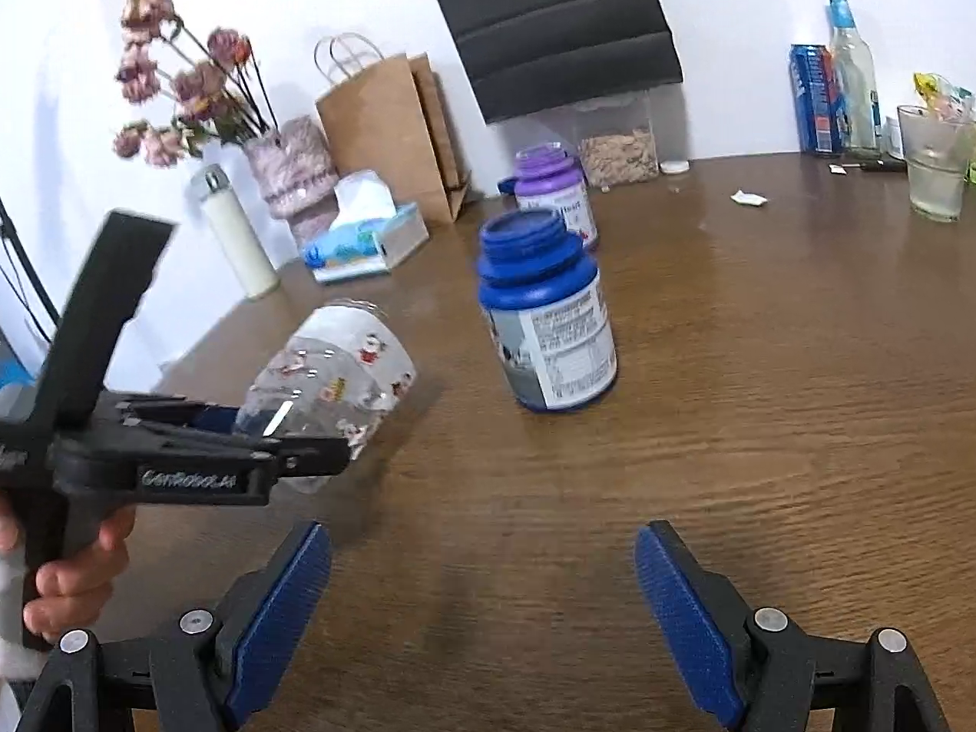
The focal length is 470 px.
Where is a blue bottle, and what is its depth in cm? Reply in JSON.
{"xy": [538, 292], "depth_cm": 21.1}
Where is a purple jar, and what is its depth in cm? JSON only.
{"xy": [547, 174], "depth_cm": 36.6}
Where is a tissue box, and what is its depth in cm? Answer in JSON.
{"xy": [368, 247], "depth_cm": 52.7}
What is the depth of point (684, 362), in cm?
25.2
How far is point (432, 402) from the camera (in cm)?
30.2
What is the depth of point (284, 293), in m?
0.65
